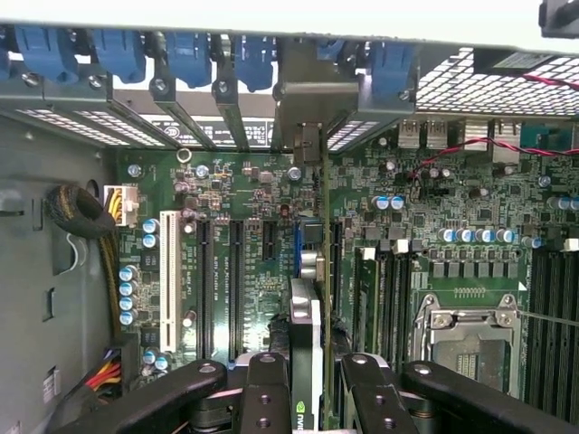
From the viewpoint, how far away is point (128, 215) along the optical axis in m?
0.205

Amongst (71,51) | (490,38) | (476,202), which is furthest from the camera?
(476,202)

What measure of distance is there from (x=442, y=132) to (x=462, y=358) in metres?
0.152

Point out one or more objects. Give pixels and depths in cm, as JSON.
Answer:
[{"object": "gpu", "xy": [310, 317], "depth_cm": 13.3}, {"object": "processor socket", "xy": [461, 330], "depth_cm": 23.8}, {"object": "motherboard", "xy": [253, 298], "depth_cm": 23.1}]

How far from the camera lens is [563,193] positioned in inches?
9.53

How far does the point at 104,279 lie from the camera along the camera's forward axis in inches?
8.54

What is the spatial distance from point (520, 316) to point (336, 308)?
0.128 meters

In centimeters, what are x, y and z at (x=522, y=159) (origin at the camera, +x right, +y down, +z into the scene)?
(15.8, -4.2, 23.9)

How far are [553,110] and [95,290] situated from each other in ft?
0.910

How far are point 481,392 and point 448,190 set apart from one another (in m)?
0.163

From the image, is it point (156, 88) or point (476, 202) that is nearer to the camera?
point (156, 88)

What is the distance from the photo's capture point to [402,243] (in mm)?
218

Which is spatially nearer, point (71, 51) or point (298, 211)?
point (71, 51)

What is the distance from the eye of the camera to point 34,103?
0.389 ft

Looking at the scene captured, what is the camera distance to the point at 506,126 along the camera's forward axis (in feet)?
0.675

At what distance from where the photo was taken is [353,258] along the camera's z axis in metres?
0.233

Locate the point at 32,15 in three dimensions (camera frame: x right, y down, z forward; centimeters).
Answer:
(-5.3, -4.3, 7.3)

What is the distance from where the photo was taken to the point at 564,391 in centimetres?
24.7
